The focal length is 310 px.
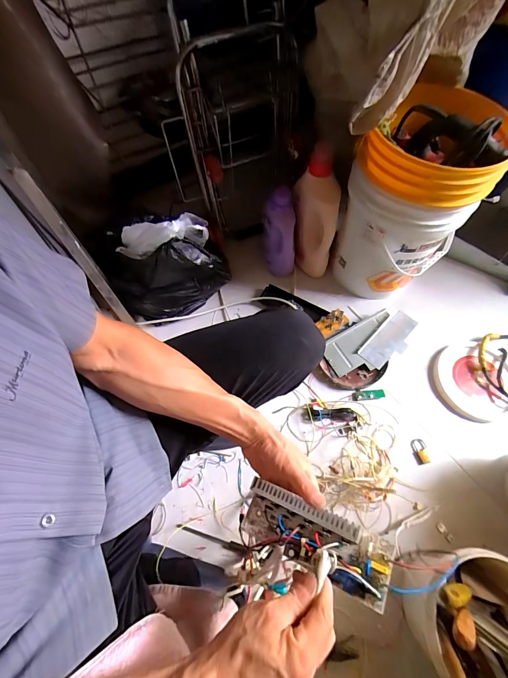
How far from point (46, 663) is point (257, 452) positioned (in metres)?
0.29

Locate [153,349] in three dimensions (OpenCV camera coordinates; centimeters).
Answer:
(-12.8, 1.3, 39.8)

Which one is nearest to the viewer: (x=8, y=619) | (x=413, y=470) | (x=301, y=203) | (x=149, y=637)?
(x=8, y=619)

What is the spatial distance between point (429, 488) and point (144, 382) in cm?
72.2

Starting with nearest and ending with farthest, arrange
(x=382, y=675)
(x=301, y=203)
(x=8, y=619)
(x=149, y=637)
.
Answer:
(x=8, y=619) → (x=149, y=637) → (x=382, y=675) → (x=301, y=203)

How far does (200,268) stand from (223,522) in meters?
0.62

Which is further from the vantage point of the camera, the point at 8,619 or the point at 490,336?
the point at 490,336

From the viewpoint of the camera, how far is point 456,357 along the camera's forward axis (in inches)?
34.57

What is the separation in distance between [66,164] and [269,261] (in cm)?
59.4

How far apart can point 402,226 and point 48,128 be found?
0.87 m

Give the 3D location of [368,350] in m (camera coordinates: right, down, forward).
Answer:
(0.324, 0.032, 0.871)

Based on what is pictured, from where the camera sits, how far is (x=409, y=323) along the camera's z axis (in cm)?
89.6

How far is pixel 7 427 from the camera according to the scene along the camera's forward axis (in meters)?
0.23

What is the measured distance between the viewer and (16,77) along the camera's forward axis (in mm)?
669

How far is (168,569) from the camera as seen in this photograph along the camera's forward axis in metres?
0.59

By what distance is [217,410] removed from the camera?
427mm

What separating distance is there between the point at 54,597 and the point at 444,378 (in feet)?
3.03

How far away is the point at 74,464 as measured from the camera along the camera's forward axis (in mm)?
303

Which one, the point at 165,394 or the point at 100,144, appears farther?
the point at 100,144

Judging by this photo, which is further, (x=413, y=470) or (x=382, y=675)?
(x=413, y=470)

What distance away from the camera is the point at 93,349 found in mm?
352

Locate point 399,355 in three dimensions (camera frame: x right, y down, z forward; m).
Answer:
(0.416, 0.046, 0.873)

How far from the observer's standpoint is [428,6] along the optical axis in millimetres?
458
